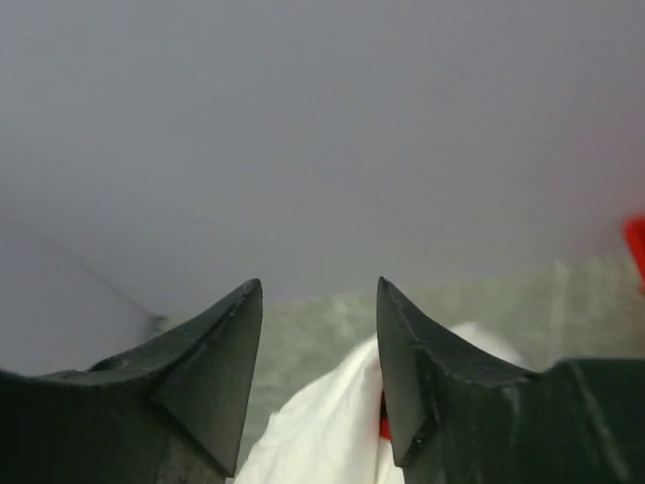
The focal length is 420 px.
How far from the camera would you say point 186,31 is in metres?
0.42

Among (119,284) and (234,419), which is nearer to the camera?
(234,419)

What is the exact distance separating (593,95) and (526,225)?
0.19 meters

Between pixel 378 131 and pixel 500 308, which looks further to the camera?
pixel 500 308

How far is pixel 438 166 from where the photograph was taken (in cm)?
49.7

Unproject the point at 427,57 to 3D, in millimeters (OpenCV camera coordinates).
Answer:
(102, -180, 398)

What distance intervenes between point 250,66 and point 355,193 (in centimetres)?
20.7

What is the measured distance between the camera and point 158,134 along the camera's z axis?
530mm

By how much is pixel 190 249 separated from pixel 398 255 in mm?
353

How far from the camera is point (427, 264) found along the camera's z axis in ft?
2.11

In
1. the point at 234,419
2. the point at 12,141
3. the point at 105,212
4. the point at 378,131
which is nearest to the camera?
the point at 234,419

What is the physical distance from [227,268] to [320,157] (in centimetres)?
32.3

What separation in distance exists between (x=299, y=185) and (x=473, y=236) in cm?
25.3

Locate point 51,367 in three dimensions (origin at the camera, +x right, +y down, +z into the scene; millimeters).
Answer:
(-472, 218, 727)

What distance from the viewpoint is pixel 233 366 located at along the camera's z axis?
10.8cm

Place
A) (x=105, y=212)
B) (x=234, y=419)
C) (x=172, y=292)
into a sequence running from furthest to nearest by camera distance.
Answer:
(x=172, y=292)
(x=105, y=212)
(x=234, y=419)

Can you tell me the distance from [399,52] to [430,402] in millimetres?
399

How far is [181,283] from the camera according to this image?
811mm

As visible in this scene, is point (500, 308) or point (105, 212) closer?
point (500, 308)

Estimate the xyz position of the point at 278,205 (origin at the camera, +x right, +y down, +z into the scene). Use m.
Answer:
(-0.063, -0.052, 0.596)

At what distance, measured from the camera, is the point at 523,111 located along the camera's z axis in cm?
42.4

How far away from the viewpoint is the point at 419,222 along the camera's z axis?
0.57 metres

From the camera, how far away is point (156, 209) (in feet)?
2.13
